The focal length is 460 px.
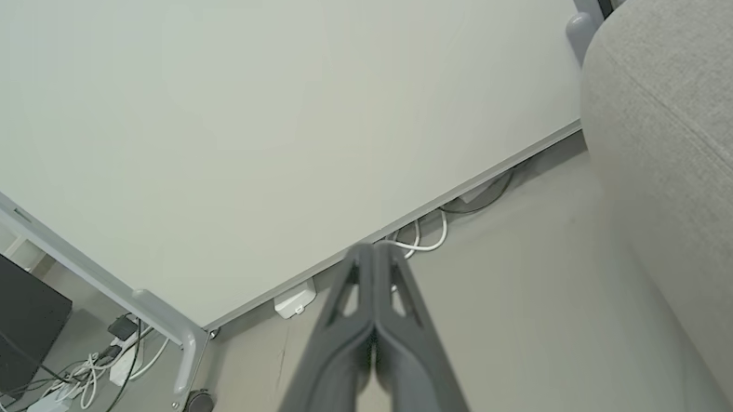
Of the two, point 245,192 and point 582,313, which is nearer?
point 582,313

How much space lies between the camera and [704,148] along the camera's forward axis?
25.4cm

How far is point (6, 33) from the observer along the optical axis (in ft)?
2.16

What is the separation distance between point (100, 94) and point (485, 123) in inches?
24.02

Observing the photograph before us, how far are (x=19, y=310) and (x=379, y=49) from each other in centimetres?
197.6

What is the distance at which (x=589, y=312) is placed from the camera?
588 mm

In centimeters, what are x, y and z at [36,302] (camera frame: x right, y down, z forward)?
(-143.0, 41.8, 194.4)

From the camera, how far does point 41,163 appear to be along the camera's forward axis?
0.78 m

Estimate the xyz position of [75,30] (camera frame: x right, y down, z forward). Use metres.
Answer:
(-0.414, -0.251, 0.659)

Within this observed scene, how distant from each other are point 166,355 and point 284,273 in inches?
20.82

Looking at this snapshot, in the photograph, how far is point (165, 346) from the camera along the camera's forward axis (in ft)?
4.11

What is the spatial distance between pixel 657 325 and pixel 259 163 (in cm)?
63.3

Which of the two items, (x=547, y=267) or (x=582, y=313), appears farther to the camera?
(x=547, y=267)

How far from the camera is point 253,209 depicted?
844 millimetres

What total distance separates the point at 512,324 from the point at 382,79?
41.7cm

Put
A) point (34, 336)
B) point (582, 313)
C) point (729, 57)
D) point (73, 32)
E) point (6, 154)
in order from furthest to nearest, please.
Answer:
point (34, 336) → point (6, 154) → point (73, 32) → point (582, 313) → point (729, 57)

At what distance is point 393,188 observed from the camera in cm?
82.5

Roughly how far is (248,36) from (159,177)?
300 mm

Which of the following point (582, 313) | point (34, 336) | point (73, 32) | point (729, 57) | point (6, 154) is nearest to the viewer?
point (729, 57)

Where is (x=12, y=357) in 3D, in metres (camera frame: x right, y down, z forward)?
(-1.344, 0.574, 1.679)

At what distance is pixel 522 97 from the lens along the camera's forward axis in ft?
2.41

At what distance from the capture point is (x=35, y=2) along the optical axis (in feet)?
2.09

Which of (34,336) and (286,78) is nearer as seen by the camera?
(286,78)
